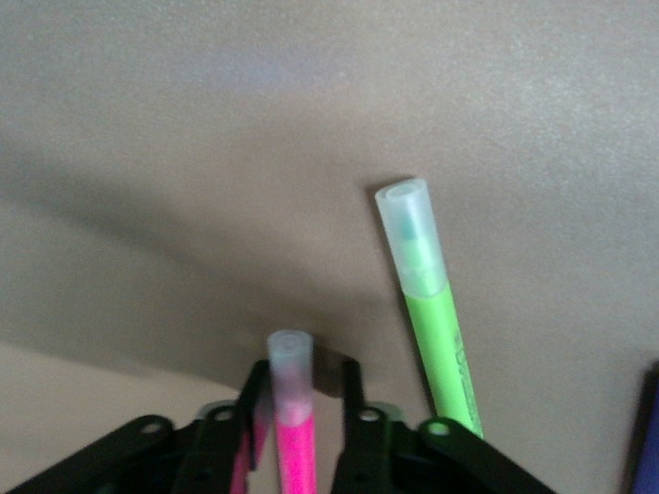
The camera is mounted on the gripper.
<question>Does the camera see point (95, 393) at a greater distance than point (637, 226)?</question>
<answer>yes</answer>
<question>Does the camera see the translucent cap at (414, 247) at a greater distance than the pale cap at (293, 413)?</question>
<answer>no</answer>
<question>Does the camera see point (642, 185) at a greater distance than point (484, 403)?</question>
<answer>no</answer>
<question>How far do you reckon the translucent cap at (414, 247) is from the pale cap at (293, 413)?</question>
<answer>8 cm</answer>
